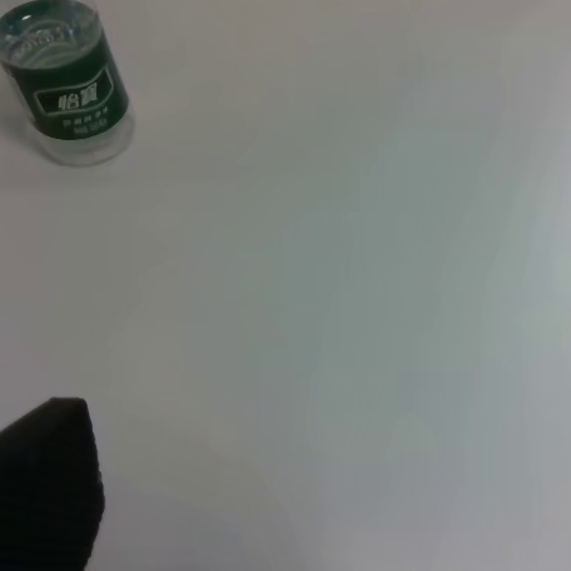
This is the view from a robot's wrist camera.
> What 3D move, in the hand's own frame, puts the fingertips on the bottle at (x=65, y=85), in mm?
It's 182 mm to the left, 11 mm up and 323 mm forward.
